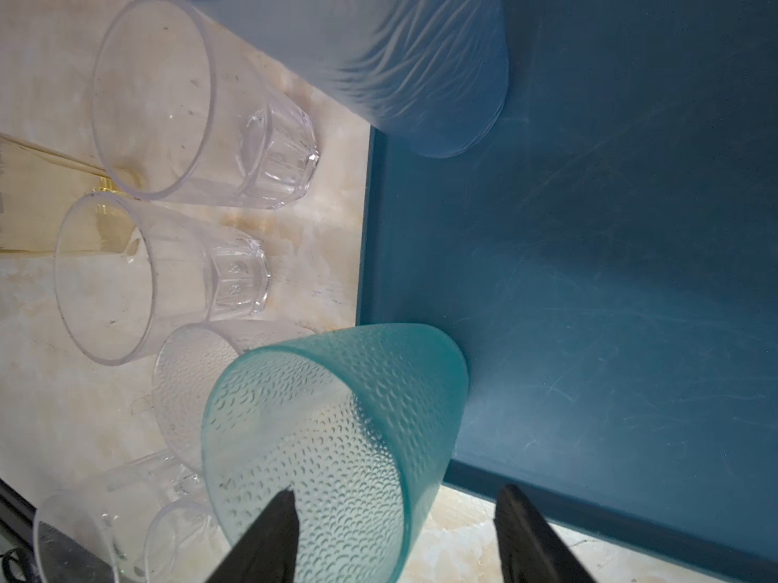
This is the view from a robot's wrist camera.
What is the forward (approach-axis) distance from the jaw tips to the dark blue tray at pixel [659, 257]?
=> I'd say 0.095 meters.
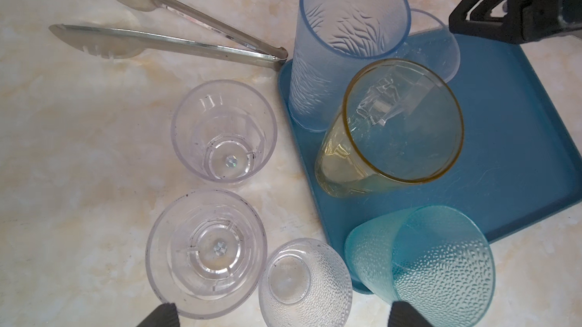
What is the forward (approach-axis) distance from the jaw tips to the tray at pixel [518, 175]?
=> I'd say 0.243 meters.
